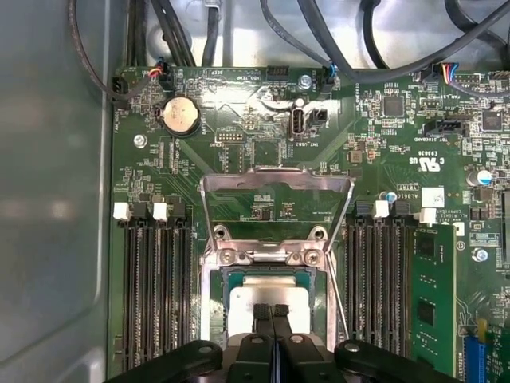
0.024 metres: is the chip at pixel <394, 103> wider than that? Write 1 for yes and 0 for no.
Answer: 0
